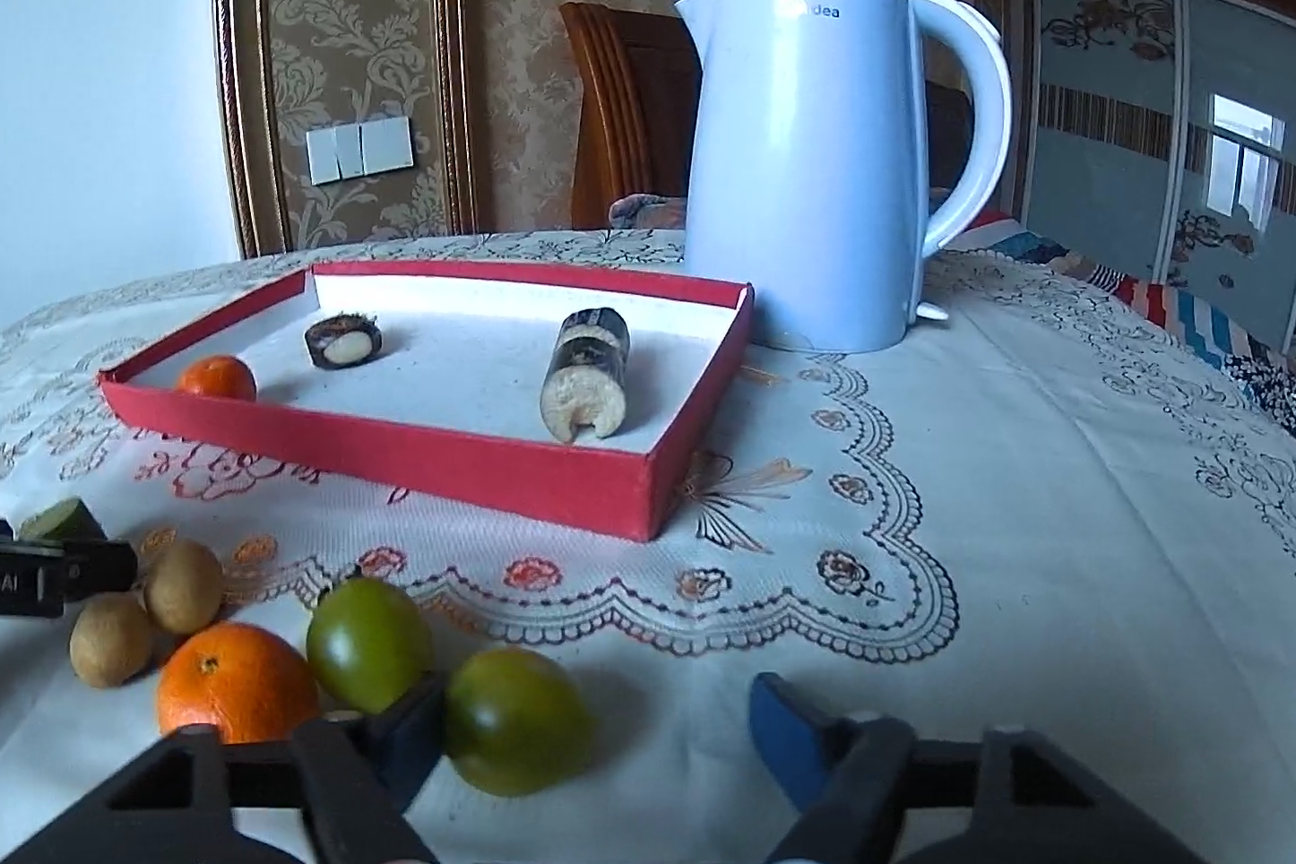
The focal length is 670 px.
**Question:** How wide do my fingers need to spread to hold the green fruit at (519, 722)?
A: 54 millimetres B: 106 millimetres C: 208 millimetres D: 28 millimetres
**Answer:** D

